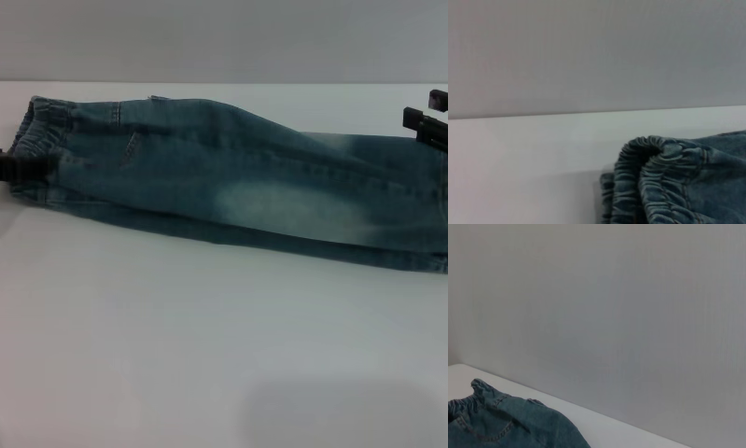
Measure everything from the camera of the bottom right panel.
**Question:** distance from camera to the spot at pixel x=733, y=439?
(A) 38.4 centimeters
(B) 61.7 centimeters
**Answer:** (A)

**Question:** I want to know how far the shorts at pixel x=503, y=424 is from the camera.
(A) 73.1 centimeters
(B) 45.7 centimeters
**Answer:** (B)

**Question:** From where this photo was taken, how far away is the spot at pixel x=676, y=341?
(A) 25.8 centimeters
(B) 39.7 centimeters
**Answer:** (B)

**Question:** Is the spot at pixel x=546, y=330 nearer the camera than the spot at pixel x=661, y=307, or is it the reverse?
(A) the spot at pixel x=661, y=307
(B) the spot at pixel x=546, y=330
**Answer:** (A)

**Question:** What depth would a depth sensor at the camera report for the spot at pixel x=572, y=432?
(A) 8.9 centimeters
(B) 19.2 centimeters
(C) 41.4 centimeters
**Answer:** (C)

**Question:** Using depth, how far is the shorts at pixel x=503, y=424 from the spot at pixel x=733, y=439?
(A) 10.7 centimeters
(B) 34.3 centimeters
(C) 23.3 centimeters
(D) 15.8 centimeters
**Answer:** (B)

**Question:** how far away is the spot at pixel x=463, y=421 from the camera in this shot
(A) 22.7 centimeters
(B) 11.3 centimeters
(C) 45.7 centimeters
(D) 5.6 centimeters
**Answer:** (C)

